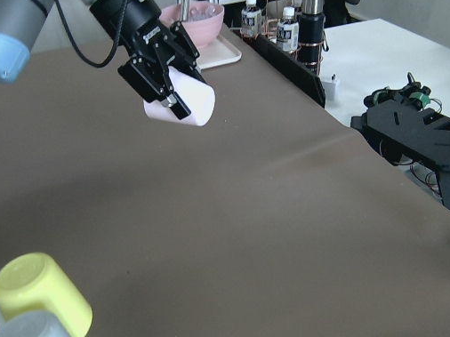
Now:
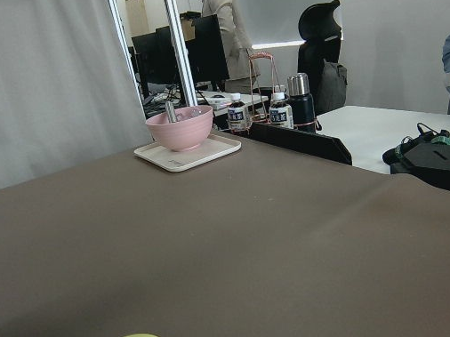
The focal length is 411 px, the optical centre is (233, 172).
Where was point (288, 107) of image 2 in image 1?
[295, 25]
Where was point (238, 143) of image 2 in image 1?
[239, 54]
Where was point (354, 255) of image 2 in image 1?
[270, 199]
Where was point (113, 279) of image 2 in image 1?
[88, 173]
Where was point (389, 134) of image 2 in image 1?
[396, 67]
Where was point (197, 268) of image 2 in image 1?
[152, 180]
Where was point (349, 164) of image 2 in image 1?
[321, 104]
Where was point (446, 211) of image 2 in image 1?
[365, 177]
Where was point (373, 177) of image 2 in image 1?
[330, 126]
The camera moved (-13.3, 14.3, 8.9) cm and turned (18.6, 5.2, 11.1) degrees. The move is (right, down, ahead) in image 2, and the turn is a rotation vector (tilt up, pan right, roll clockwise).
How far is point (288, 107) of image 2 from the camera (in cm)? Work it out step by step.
In image 1: (295, 25)
Lens distortion: small
With the camera's turn undone = (295, 25) rotated by (-18.6, -5.2, -11.1) degrees = (240, 159)
Disparity in y = 159 - 107 = 52 px
Pixels from centre = 159 - 172 = -13 px
Depth = (focal length * move down - pixels from centre * move ahead) / disparity = (411 * 14.3 - (-13) * 8.9) / 52 = (5877.3 - (-115.7)) / 52 = 5993 / 52 = 115.2 cm
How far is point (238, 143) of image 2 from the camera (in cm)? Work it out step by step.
In image 1: (239, 54)
Lens distortion: small
With the camera's turn undone = (239, 54) rotated by (-18.6, -5.2, -11.1) degrees = (193, 194)
Disparity in y = 194 - 143 = 51 px
Pixels from centre = 194 - 172 = 22 px
Depth = (focal length * move down - pixels from centre * move ahead) / disparity = (411 * 14.3 - 22 * 8.9) / 51 = (5877.3 - 195.8) / 51 = 5681.5 / 51 = 111.4 cm
